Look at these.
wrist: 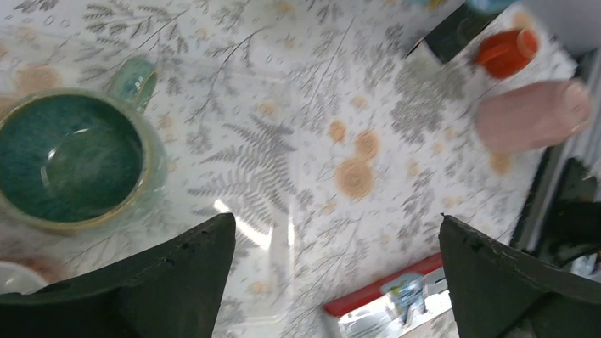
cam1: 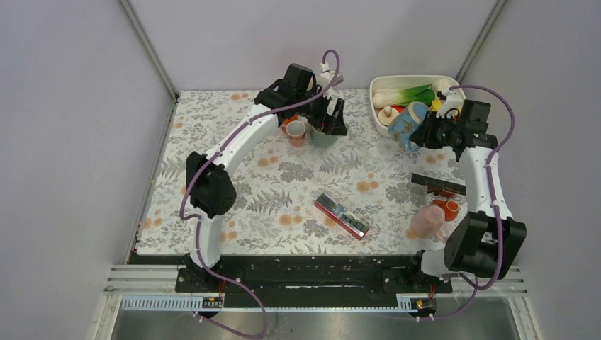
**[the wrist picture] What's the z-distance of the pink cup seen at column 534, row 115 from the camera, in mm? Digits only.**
420

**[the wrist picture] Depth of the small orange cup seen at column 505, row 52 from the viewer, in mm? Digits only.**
470

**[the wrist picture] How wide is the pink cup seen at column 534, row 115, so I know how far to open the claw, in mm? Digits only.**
77

